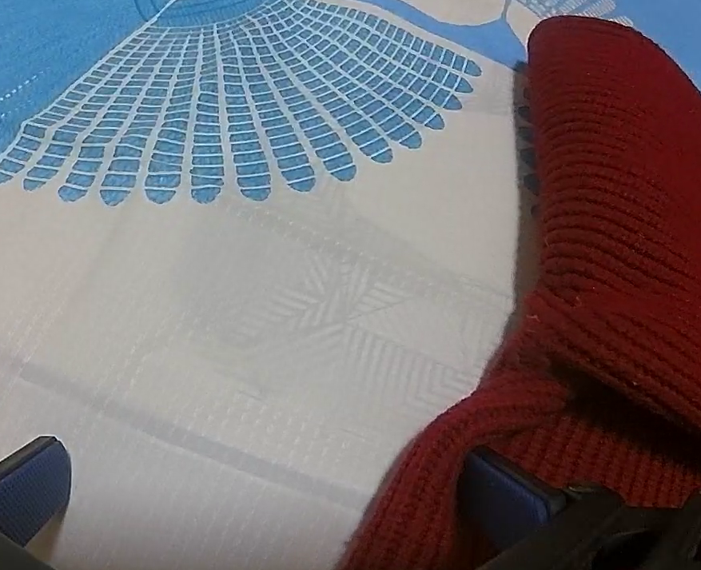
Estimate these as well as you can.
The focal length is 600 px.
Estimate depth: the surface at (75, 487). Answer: 5.5 inches
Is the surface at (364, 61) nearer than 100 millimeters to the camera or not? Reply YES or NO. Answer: NO
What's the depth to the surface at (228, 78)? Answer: 8.9 inches
